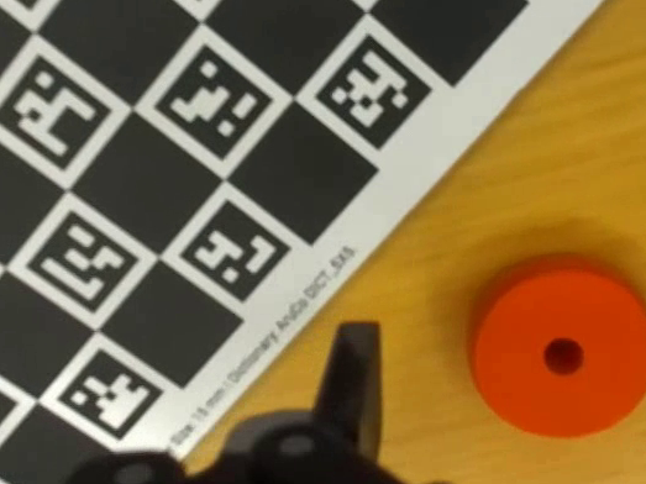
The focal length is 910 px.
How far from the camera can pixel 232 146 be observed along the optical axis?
167mm

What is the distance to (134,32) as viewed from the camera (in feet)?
0.528

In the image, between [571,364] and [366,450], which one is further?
[571,364]

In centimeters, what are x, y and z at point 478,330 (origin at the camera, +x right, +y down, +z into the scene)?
(3.0, 1.7, 17.2)

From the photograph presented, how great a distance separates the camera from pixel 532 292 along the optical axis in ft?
0.547

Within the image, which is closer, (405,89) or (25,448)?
(405,89)

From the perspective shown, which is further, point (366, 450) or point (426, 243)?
point (426, 243)

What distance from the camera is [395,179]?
16.6 centimetres

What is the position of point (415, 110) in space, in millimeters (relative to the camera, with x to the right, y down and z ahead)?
(17, -24, 161)

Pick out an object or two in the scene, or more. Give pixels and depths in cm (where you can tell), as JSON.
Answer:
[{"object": "orange ring", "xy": [604, 362]}, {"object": "ChArUco board", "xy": [89, 109], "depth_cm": 16.7}]

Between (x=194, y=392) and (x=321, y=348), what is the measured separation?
0.026 m

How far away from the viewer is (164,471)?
11.2 centimetres

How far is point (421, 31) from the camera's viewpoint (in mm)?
156

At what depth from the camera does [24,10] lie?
161 millimetres

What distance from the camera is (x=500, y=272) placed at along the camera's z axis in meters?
0.177

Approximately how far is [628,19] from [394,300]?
0.070 metres

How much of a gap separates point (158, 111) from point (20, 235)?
3.6cm
